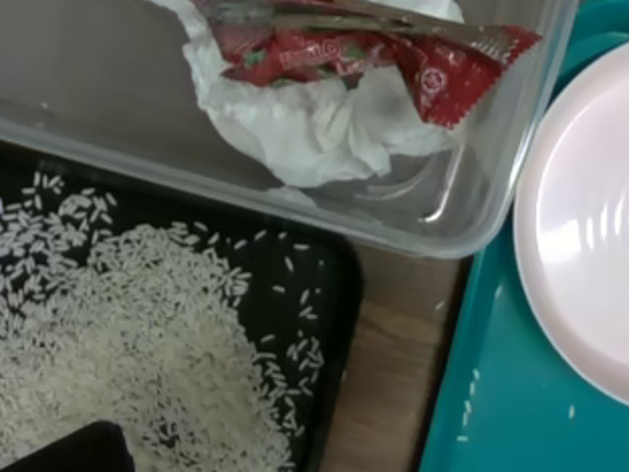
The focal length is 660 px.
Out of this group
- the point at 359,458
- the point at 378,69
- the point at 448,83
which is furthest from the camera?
the point at 359,458

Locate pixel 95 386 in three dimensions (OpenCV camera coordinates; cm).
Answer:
(-9.8, 6.9, 32.6)

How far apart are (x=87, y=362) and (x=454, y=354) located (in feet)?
0.553

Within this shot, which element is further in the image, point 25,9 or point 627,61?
point 25,9

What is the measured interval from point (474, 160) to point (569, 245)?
0.062 m

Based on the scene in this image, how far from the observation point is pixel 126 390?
325 millimetres

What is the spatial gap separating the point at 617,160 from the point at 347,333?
6.15 inches

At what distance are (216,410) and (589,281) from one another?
0.617ft

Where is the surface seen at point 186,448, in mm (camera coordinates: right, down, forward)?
(-58, 99, 324)

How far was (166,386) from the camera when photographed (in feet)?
1.065

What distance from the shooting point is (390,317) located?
0.318m

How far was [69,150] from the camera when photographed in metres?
0.256

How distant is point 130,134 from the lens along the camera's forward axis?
1.071ft

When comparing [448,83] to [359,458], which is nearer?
[448,83]

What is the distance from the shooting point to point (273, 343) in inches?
12.60

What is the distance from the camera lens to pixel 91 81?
0.328 m

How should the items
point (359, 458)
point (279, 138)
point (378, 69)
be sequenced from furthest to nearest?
1. point (359, 458)
2. point (279, 138)
3. point (378, 69)

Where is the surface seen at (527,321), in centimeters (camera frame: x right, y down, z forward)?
(10.4, 4.2, 30.9)

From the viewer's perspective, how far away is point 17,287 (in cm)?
33.0

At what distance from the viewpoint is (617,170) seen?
11.79 inches

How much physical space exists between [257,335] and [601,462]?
0.181m

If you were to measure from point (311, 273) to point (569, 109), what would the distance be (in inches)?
5.73

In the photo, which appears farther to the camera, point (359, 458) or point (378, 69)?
point (359, 458)
